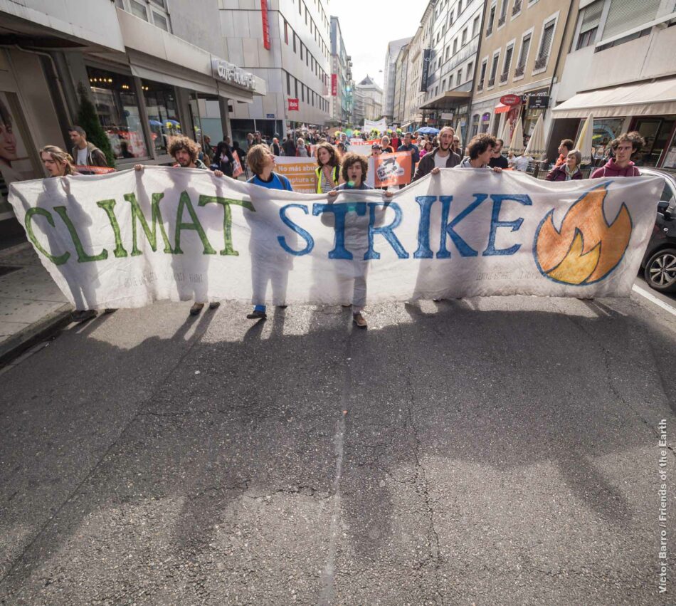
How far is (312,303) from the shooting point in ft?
13.8

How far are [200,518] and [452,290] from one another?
3407mm

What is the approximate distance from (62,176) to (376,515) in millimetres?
4473

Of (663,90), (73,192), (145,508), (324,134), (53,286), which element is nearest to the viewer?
(145,508)

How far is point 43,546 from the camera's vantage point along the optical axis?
6.25 ft

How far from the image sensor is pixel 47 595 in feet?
5.53

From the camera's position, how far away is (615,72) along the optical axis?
1302 cm

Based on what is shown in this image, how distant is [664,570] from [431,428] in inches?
53.1

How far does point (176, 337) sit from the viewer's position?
3.88 meters

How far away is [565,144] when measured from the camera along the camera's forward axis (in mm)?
7629

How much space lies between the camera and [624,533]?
196 centimetres

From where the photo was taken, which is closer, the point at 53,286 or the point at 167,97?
the point at 53,286

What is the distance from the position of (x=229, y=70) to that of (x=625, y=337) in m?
15.7

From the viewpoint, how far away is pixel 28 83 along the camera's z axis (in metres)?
7.38

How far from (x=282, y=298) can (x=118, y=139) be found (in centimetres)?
978

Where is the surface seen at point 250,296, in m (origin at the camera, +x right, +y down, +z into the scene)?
(-1.02, -0.07, 4.16)

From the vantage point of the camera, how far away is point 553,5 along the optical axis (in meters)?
17.1

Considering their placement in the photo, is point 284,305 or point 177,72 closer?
point 284,305

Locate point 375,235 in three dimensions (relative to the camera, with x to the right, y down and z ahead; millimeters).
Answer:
(413, -748, 3953)

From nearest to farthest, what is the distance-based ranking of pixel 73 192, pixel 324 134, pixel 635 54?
pixel 73 192 → pixel 635 54 → pixel 324 134

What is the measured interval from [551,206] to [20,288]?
6.80 m

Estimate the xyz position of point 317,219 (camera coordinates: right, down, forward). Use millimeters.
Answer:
(-219, -901, 3867)

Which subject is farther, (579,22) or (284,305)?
(579,22)
